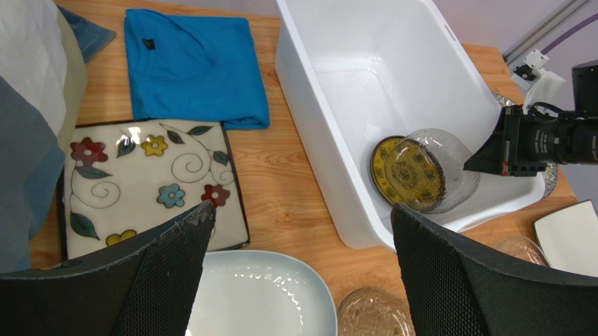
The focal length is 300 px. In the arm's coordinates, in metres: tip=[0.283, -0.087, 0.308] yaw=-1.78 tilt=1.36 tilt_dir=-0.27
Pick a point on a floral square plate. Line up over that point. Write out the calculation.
Floral square plate: pixel (141, 175)
Spot straight below the gripper: (239, 282)
Gap right in the picture ≈ -0.150 m
Gap up in the picture ≈ 0.134 m
Picture right, in the arm's axes = (cos(yaw), sin(yaw)) = (cos(-1.78), sin(-1.78)) = (-0.208, -0.978)
Picture up, in the arm's axes = (-sin(yaw), cos(yaw)) = (0.978, -0.208)
Move = gap right · picture right + gap up · picture up = -0.150 · (-0.208, -0.978) + 0.134 · (0.978, -0.208) = (0.162, 0.119) m
Goal = tip + move = (0.283, -0.087) + (0.162, 0.119) = (0.445, 0.032) m
Length of the move = √(0.162² + 0.119²) = 0.201 m
Lined up before moving (within 0.02 m)? 0.201 ≥ 0.02, so no
